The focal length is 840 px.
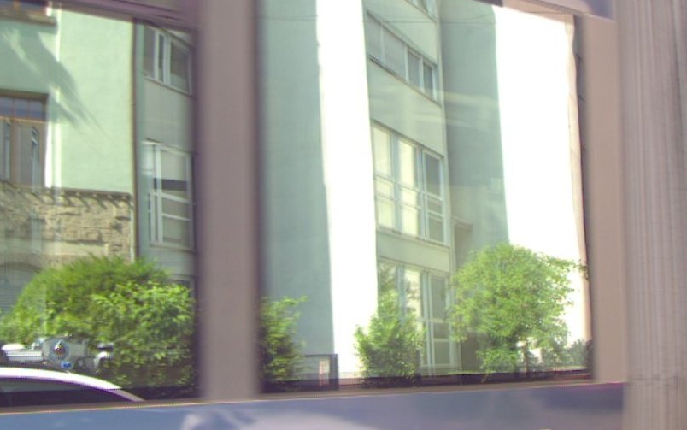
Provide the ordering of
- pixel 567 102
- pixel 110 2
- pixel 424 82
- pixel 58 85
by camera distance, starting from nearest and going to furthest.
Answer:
pixel 110 2 < pixel 424 82 < pixel 567 102 < pixel 58 85

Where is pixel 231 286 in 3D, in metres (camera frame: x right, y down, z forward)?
(-0.30, 0.18, 2.19)

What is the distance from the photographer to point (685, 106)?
11.7ft

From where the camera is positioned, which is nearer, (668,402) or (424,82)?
(424,82)

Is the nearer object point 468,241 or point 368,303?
point 368,303

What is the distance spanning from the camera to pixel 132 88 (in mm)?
4515

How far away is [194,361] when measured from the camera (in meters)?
4.35

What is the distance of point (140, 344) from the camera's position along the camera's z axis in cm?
462

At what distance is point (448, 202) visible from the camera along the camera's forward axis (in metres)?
2.98

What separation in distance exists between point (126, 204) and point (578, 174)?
254 cm

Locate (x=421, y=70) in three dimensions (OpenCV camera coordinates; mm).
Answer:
(242, -441, 2804)

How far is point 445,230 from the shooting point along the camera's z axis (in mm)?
2985

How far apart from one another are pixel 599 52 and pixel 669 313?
100 centimetres

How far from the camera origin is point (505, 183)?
3201mm

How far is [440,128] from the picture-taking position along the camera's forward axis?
293 centimetres

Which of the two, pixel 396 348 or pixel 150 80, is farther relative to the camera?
pixel 150 80

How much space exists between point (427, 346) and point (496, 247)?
0.56 meters

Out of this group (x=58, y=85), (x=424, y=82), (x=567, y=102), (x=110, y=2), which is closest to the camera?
(x=110, y=2)

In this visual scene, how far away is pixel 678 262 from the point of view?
3.47m

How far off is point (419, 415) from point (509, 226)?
97cm

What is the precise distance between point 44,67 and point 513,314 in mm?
2596

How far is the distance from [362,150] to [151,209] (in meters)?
1.97

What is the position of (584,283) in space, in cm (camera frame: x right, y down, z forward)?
(90, 26, 328)
